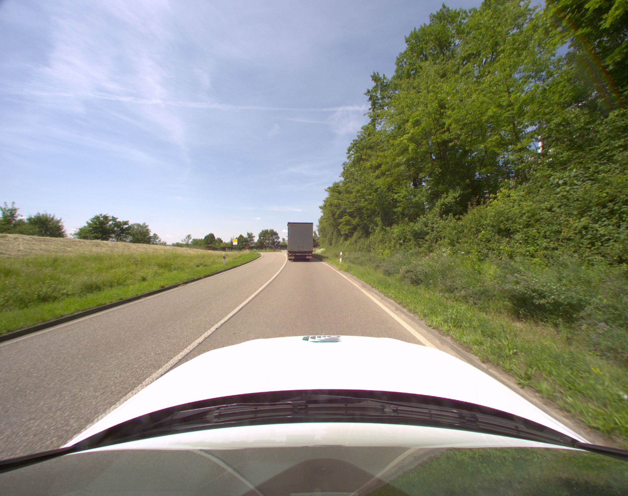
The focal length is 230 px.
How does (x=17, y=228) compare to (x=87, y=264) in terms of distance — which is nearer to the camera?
(x=87, y=264)

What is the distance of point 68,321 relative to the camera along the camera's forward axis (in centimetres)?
520

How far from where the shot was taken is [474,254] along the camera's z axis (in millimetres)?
7140

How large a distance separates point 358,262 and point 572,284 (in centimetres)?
1410

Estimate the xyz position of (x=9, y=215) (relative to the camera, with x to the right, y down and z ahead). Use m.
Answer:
(-44.66, -4.41, 33.98)

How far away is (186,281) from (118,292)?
11.0 feet

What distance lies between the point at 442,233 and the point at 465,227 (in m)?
1.40

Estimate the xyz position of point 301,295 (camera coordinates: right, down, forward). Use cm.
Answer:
(-54, 154, 752)

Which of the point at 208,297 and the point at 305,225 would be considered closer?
the point at 208,297

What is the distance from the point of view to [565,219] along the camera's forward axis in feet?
17.9

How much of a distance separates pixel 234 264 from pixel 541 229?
59.5ft

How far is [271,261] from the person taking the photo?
25372mm

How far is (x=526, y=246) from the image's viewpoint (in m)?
6.18

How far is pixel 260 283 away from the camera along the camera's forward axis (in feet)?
32.2

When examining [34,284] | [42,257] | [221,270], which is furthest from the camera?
[221,270]

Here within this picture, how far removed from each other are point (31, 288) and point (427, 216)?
15.2 meters

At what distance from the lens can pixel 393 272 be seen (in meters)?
10.5

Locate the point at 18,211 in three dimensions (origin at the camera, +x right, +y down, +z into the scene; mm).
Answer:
(-45293, -5215, 35422)

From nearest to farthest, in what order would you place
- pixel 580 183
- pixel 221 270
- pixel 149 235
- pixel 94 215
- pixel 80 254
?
pixel 580 183, pixel 80 254, pixel 221 270, pixel 94 215, pixel 149 235

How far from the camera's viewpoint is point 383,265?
517 inches

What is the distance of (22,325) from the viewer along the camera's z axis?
4.65m

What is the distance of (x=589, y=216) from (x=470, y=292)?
285 centimetres

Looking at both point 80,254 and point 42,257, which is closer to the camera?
point 42,257
